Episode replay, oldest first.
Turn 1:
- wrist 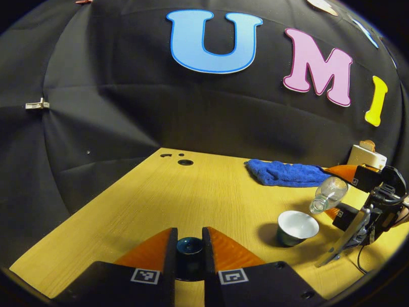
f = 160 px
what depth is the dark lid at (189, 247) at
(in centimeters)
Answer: 10.2 cm.
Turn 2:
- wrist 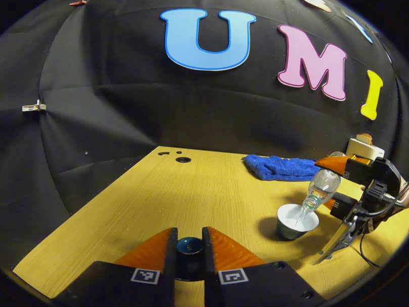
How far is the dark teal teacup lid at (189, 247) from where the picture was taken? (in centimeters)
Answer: 11.2 cm.
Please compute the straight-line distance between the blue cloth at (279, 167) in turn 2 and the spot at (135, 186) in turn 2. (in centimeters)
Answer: 43.8 cm.
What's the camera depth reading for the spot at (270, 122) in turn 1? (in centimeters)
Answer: 55.6 cm.
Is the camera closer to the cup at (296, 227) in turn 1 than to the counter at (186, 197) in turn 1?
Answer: Yes.
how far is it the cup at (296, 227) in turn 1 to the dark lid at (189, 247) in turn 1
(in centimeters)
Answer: 22.1 cm.
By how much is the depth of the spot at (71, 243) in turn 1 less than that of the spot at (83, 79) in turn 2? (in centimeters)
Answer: 30.3 cm.
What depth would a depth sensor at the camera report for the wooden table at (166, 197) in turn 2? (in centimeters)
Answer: 32.9 cm.
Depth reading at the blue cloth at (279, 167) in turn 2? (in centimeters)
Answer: 48.5 cm.
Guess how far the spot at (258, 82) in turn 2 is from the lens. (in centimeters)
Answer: 49.1 cm.
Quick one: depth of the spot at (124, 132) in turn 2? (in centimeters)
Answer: 59.7 cm.
